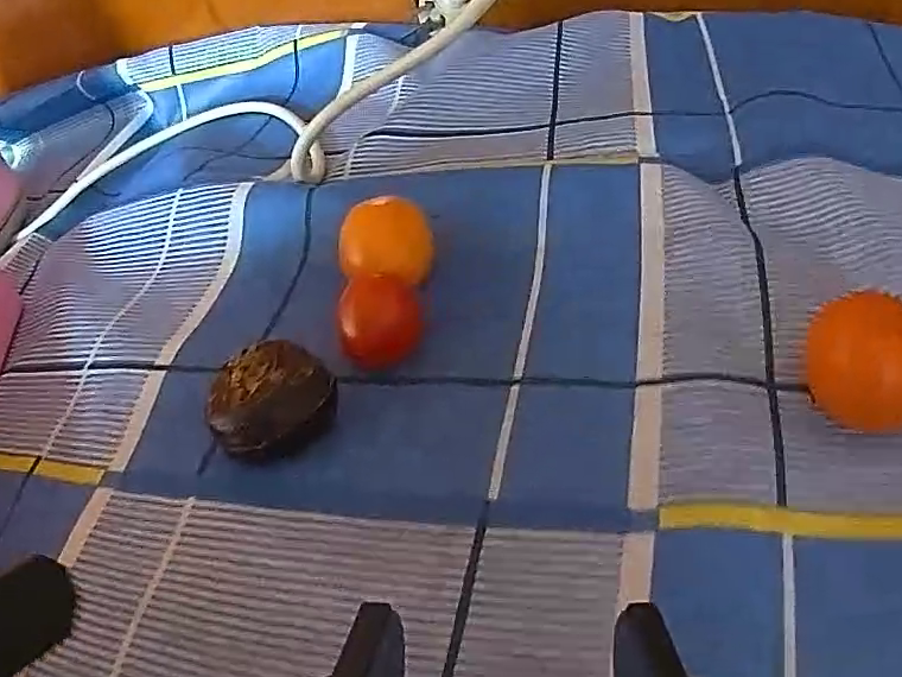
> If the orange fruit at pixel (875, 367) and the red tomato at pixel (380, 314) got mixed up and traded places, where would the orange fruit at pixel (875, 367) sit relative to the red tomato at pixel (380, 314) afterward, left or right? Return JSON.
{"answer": "left"}
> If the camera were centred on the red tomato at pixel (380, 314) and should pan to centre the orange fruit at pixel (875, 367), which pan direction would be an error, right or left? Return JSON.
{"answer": "left"}
